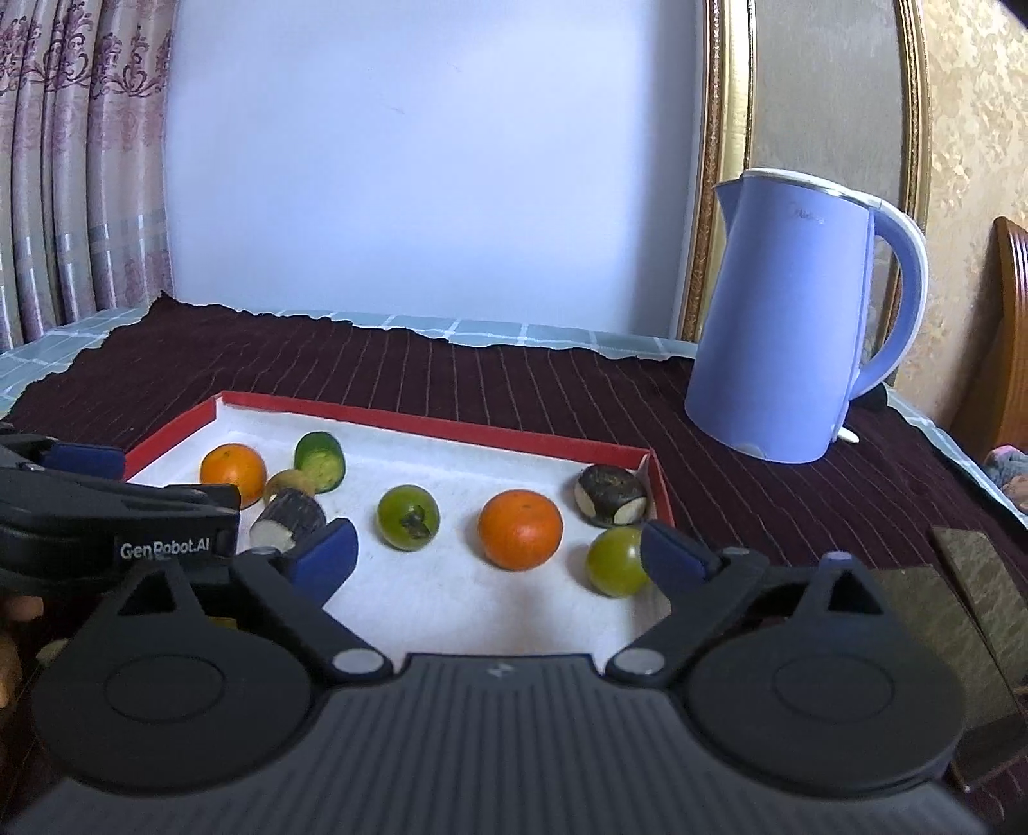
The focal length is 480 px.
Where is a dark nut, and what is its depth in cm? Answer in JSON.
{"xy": [611, 494], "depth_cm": 25.5}
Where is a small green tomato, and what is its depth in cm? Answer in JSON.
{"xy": [616, 561], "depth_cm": 20.5}
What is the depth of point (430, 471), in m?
0.301
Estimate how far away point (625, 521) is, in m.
0.256
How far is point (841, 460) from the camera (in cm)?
34.1
